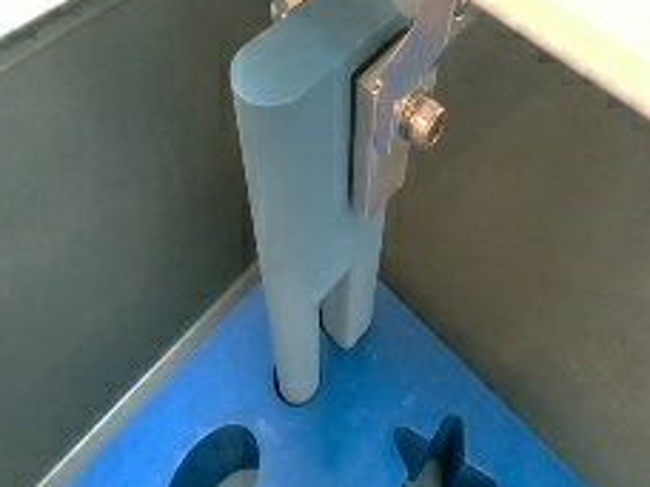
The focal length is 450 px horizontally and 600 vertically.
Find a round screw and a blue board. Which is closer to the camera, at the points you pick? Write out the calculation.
Round screw: pixel (420, 118), depth ≈ 11.4 cm
Blue board: pixel (334, 462), depth ≈ 19.1 cm
Depths: 11.4 < 19.1
Answer: round screw
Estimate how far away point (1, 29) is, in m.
0.179
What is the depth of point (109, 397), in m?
0.250
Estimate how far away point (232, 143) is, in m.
0.260
